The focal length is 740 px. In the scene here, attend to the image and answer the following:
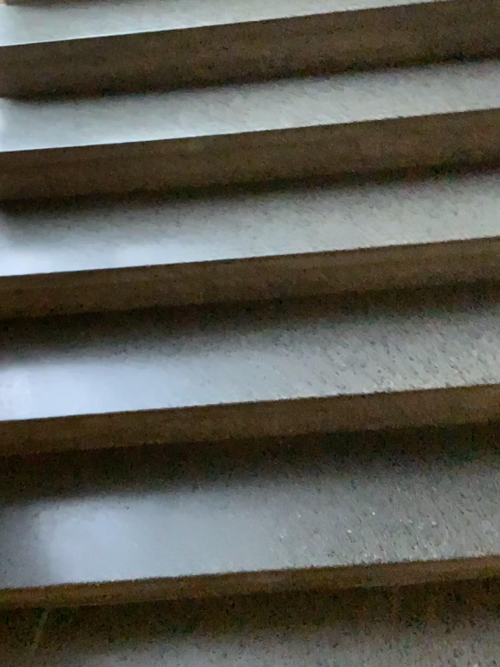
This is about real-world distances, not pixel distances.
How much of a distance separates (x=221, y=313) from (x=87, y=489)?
20.4 inches

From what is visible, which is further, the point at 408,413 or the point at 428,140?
the point at 428,140

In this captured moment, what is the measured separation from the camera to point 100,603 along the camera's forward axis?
152cm

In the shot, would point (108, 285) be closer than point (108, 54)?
Yes

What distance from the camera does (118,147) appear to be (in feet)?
6.07

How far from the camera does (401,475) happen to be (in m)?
1.57

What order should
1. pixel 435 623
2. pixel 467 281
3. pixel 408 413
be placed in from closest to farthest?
pixel 435 623, pixel 408 413, pixel 467 281

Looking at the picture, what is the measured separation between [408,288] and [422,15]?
74 cm

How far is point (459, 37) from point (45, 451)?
1.50 metres

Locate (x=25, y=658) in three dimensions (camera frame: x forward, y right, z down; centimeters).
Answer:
(148, -45, 65)

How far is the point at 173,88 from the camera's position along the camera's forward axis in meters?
2.05

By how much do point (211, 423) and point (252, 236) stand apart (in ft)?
1.45

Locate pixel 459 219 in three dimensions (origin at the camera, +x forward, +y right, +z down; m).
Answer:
(1.70, 0.48, -0.26)

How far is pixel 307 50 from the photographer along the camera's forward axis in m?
1.98

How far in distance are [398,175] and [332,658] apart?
1.14 meters

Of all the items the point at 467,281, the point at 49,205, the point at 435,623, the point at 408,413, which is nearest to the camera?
the point at 435,623

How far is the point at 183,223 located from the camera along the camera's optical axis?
5.94 feet

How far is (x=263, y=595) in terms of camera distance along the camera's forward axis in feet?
5.01

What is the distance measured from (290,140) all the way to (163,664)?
123cm

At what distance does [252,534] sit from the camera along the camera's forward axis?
1495 millimetres

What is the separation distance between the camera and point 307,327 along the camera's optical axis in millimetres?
1720

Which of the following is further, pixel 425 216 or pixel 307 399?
pixel 425 216

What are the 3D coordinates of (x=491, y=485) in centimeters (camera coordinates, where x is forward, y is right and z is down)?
(153, 49, 31)
